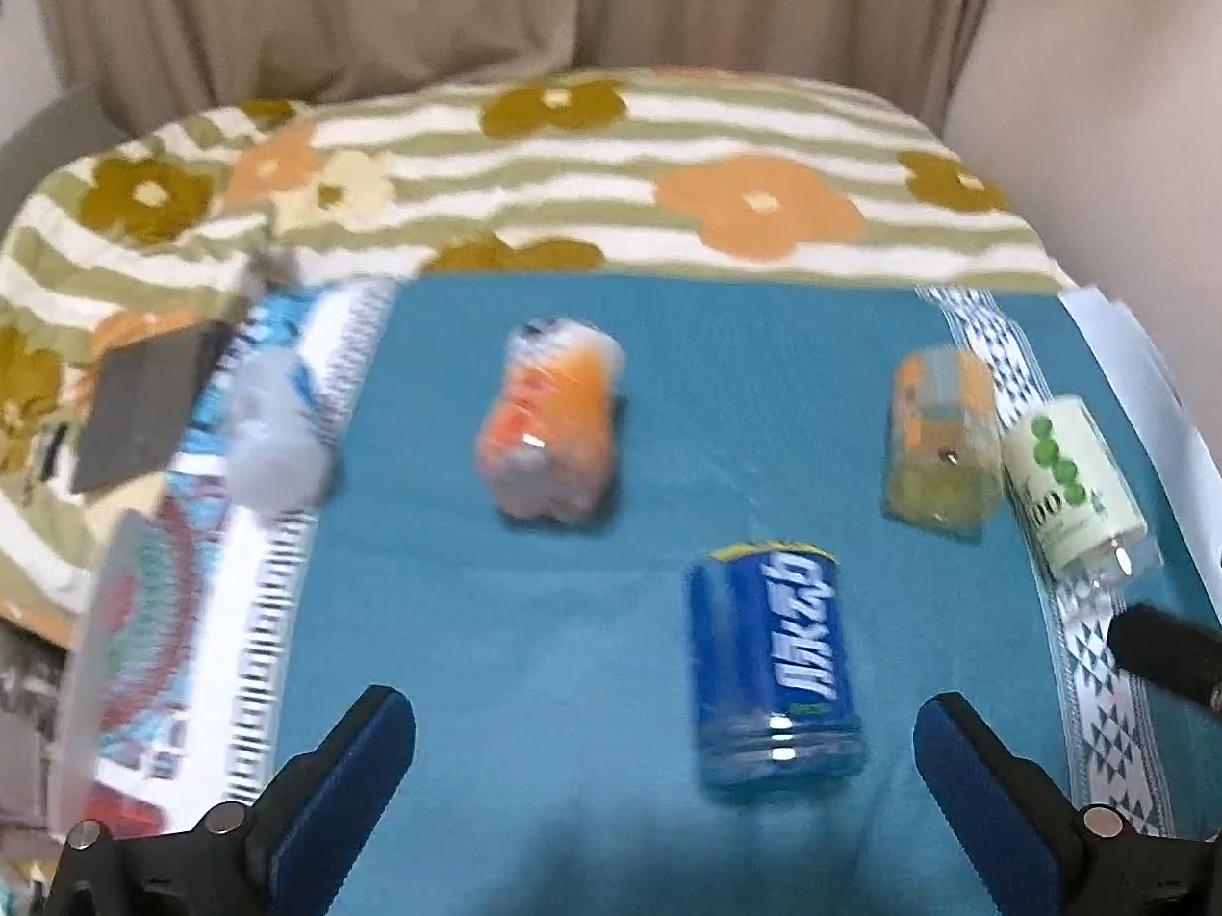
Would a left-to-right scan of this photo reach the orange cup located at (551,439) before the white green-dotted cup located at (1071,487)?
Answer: yes
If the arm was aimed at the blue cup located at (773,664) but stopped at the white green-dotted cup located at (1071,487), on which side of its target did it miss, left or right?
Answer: right
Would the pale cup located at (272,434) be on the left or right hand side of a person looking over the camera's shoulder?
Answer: left
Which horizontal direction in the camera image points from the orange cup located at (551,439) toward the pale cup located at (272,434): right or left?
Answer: left
